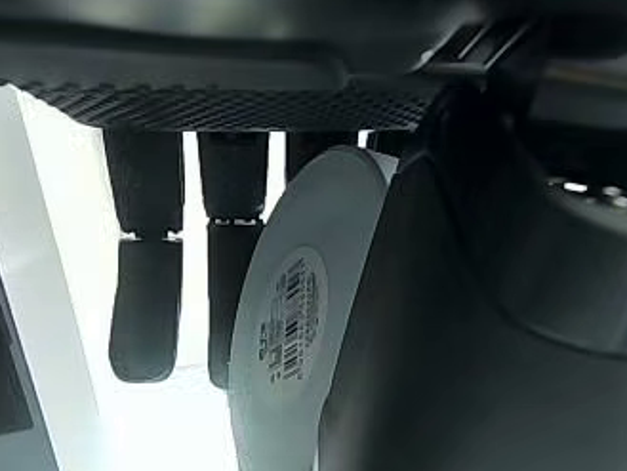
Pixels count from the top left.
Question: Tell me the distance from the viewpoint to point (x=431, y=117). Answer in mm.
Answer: 67 millimetres, roughly.

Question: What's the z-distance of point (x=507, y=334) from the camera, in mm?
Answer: 55 millimetres or so.

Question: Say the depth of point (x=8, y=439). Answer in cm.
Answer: The depth is 41.4 centimetres.

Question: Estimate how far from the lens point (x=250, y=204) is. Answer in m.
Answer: 0.160 metres, roughly.

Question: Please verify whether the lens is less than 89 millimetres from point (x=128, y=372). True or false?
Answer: False

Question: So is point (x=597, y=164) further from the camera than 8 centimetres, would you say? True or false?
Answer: False

